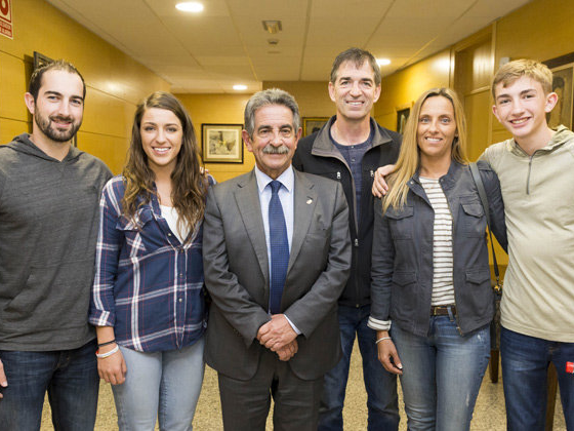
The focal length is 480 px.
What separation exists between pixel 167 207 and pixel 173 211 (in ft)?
0.09

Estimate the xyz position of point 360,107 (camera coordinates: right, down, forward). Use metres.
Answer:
(0.31, -0.45, 1.99)

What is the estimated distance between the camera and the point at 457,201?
1691 mm

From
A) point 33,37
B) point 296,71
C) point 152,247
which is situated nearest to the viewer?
point 152,247

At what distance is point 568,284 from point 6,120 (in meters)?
3.60

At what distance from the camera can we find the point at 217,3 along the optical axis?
425cm

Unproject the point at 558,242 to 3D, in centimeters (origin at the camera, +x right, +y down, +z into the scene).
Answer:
(90, 9, 156)

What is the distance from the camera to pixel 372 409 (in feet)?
6.68

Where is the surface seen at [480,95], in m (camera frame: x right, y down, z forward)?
(2.15, -1.33, 5.25)

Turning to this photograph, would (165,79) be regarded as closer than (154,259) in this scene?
No

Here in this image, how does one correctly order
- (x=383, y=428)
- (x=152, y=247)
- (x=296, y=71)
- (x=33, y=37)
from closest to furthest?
(x=152, y=247)
(x=383, y=428)
(x=33, y=37)
(x=296, y=71)

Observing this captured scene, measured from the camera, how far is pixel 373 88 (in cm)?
204

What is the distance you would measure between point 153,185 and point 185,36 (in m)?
4.28

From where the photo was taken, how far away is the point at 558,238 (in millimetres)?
1565

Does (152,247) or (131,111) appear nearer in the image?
(152,247)

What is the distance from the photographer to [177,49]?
6.19 metres

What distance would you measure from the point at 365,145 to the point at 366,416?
183cm

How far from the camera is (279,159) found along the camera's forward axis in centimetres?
167

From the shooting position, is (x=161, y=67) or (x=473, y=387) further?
(x=161, y=67)

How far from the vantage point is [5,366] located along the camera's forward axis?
64.2 inches

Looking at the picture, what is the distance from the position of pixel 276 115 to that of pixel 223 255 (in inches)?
20.3

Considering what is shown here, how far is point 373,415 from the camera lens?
2.03 metres

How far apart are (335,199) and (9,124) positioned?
286 cm
